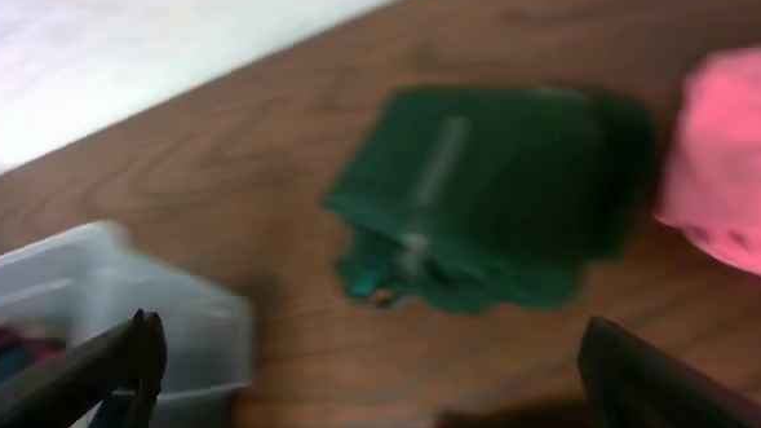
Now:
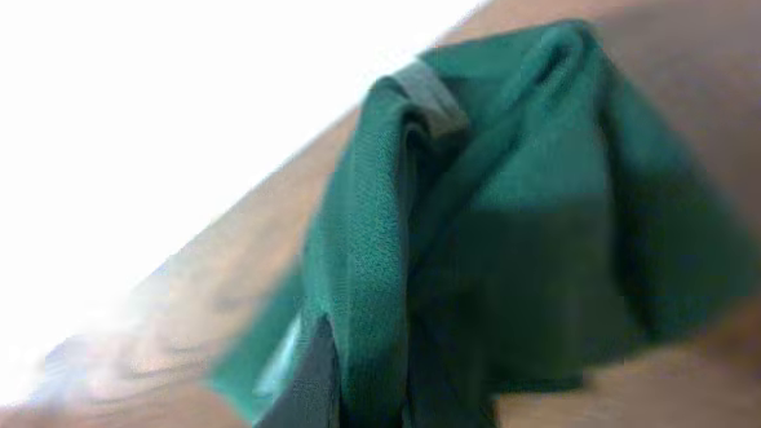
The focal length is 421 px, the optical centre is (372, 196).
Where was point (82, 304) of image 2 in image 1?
[19, 144]
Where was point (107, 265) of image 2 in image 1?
[66, 109]
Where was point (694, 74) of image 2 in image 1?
[592, 53]
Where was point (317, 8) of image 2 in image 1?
out of view
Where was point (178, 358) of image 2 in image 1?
[146, 200]
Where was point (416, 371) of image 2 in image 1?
on the gripper
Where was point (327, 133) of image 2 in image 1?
[321, 34]
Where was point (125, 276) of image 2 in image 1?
[80, 124]
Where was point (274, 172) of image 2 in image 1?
[263, 57]
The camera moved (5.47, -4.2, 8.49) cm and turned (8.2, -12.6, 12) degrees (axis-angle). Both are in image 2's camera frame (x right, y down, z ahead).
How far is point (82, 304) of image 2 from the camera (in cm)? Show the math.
In image 1: (19, 144)
Lens distortion: small
Corrected for the turn = (19, 144) rotated by (-8.2, 12.6, -12) degrees = (156, 263)
Disparity in x = 156 − 82 = 74 px
Pixels from centre = 156 − 372 = -216 px
Depth = (focal length × move right − pixels from centre × move ahead) ÷ disparity = (421 × 5.47 − (-216) × 8.49) ÷ 74 = (2302.87 − (-1833.84)) ÷ 74 = 4136.71 ÷ 74 = 55.9 cm
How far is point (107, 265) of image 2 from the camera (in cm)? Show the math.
In image 1: (66, 109)
Lens distortion: small
Corrected for the turn = (66, 109) rotated by (-8.2, 12.6, -12) degrees = (187, 225)
Disparity in x = 187 − 107 = 80 px
Pixels from centre = 187 − 372 = -185 px
Depth = (focal length × move right − pixels from centre × move ahead) ÷ disparity = (421 × 5.47 − (-185) × 8.49) ÷ 80 = (2302.87 − (-1570.65)) ÷ 80 = 3873.52 ÷ 80 = 48.4 cm
